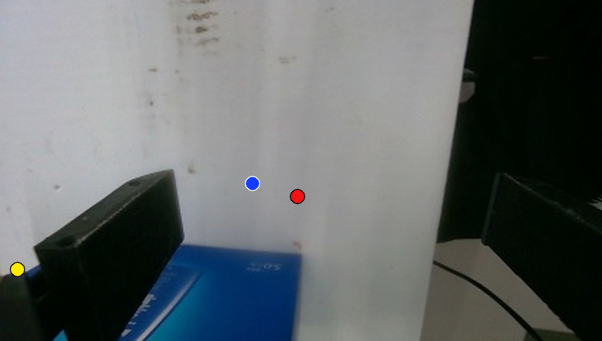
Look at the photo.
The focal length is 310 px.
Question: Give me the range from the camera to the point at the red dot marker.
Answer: Around 317 millimetres.

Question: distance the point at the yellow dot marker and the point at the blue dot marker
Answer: Looks like 308 millimetres.

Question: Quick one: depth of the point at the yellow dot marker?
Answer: 364 millimetres or so.

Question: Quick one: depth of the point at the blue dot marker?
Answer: 317 millimetres or so.

